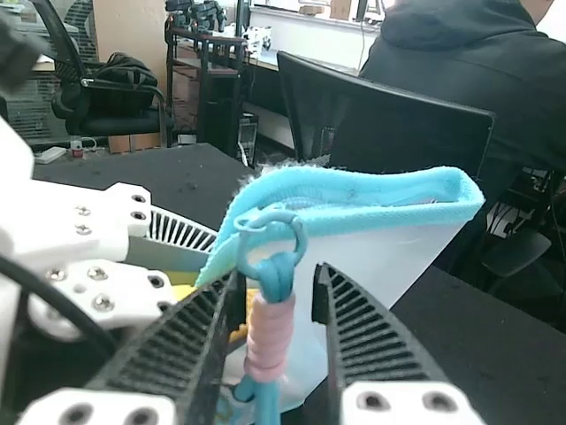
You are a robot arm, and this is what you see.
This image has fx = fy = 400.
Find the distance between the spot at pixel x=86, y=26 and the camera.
199cm

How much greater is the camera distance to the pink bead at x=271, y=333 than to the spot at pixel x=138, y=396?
6cm

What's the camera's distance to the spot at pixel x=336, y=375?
8cm

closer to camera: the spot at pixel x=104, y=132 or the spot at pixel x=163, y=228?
the spot at pixel x=163, y=228

